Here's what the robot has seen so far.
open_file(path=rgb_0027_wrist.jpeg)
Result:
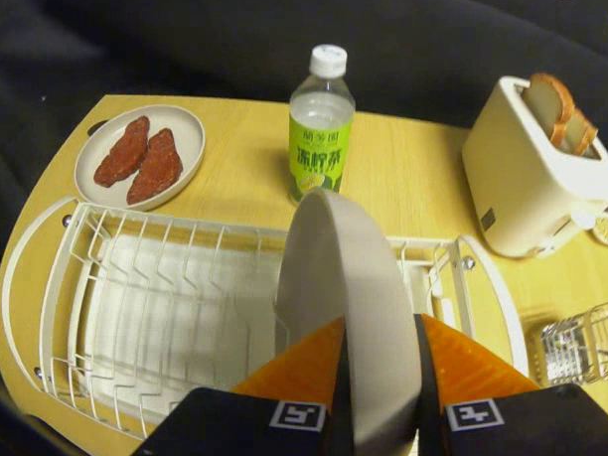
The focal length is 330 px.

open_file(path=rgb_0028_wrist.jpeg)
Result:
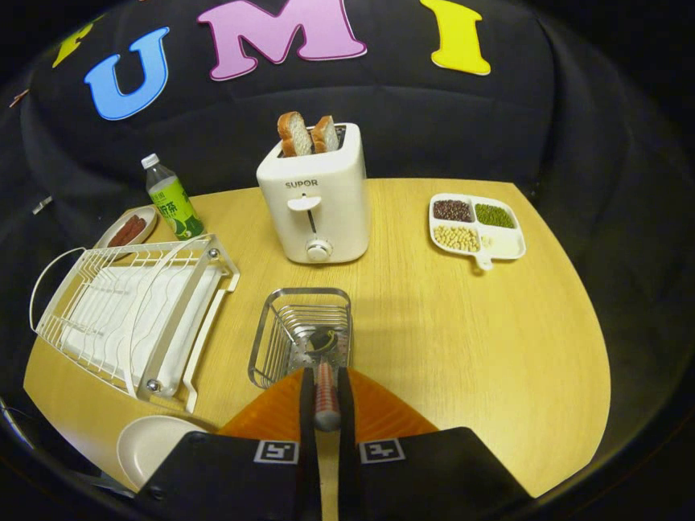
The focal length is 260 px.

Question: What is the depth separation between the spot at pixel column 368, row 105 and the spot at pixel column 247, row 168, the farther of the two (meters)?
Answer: 0.112 m

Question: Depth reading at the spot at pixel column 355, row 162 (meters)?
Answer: 0.278 m

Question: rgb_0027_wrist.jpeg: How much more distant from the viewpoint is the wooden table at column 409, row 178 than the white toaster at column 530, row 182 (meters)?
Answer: 0.158 m

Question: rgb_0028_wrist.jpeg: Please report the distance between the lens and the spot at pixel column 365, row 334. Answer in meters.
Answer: 0.286 m

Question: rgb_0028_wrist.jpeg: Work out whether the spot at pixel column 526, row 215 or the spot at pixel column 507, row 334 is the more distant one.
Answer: The spot at pixel column 526, row 215

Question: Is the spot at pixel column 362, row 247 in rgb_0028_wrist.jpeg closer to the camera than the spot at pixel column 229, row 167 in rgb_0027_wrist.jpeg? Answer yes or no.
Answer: Yes

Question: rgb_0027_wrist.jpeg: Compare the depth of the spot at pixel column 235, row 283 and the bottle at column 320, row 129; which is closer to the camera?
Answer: The bottle at column 320, row 129

